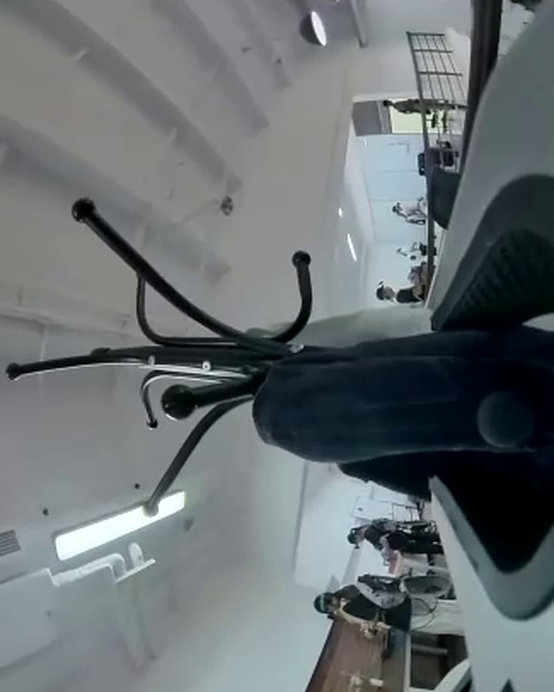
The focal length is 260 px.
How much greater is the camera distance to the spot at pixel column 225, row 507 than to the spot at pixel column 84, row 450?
About 1.27 m.
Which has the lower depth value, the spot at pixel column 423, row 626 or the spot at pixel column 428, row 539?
The spot at pixel column 423, row 626, I think.
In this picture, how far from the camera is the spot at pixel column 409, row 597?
I'd estimate 1.37 m.
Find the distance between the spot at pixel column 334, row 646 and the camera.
Looks like 1.52 m.
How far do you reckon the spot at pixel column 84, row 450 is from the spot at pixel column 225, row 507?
Approximately 2.08 m.
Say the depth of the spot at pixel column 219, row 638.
About 1.61 m.
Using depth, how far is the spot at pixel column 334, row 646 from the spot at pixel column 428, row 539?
2.12 m
